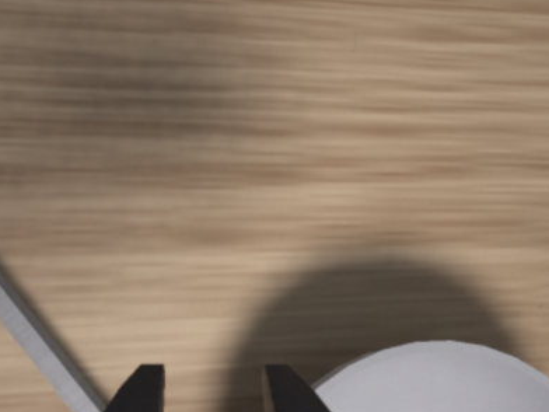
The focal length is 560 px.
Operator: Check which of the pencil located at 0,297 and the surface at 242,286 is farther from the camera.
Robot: The surface at 242,286.
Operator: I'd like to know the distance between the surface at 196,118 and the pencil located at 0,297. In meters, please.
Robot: 0.102 m.
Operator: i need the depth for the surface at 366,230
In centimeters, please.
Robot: 24.3 cm.
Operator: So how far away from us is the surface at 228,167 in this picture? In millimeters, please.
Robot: 227 mm.
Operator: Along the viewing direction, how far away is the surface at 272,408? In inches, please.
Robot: 3.5 in.
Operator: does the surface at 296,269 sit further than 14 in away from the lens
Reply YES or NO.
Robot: NO.
